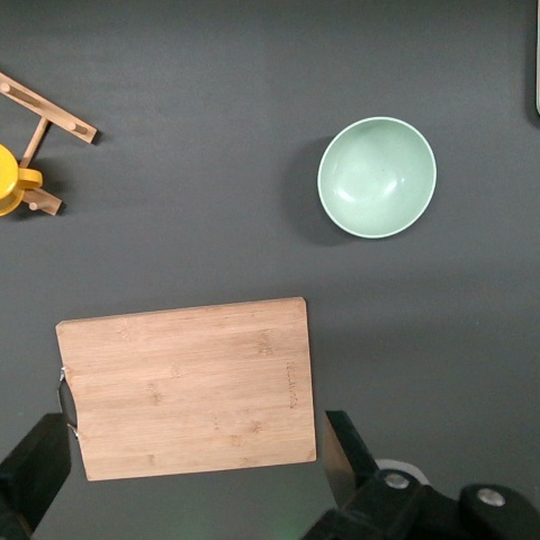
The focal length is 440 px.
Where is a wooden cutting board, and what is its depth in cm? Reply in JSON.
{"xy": [197, 388], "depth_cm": 59.1}
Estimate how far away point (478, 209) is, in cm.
55.2
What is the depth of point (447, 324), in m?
0.584
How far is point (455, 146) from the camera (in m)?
0.537
